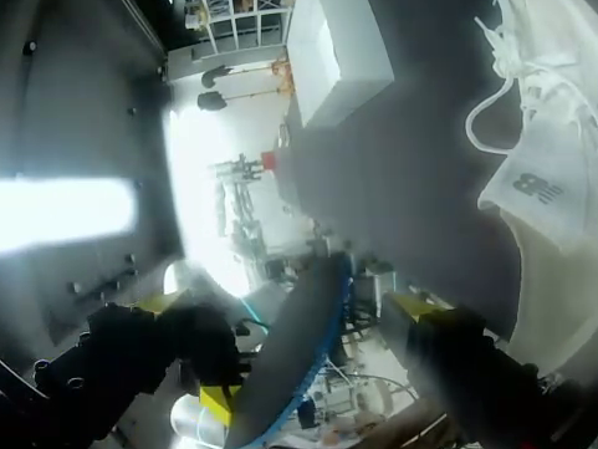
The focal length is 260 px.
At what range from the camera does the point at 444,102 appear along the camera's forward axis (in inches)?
10.86

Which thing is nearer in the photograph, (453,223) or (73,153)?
(453,223)

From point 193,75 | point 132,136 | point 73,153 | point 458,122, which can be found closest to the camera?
point 458,122

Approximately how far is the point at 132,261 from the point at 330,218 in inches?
140.26

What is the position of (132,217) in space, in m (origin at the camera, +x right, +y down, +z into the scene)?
(-2.576, -0.065, 3.488)

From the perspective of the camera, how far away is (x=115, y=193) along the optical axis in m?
2.972

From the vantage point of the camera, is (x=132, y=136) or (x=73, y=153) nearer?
(x=73, y=153)

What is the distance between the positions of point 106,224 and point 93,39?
2.485m

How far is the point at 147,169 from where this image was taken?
4.035 meters

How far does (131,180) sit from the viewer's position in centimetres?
350.1

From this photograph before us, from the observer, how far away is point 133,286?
312.7 centimetres

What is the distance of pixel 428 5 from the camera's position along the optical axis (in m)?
0.219

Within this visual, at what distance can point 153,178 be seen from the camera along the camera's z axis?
4.265 m

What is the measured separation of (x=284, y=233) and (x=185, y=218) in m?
1.839

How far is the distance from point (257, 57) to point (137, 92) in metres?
2.368

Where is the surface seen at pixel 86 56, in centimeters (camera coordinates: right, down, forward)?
(-259.7, -197.2, 188.6)

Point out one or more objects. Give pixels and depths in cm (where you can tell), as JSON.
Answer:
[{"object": "insole", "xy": [296, 351]}, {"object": "white box", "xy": [342, 41], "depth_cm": 34.5}, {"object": "shoe", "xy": [566, 179]}]

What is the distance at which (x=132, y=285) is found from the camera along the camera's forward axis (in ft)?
10.156
